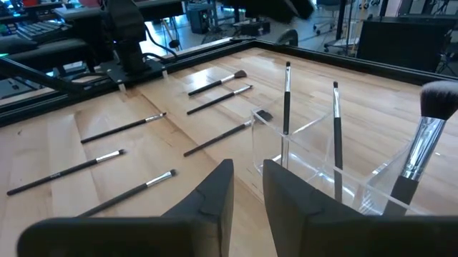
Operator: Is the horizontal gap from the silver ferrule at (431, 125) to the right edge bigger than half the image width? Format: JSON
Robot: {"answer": "no"}
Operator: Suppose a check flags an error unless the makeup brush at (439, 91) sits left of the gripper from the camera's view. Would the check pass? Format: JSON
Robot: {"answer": "no"}
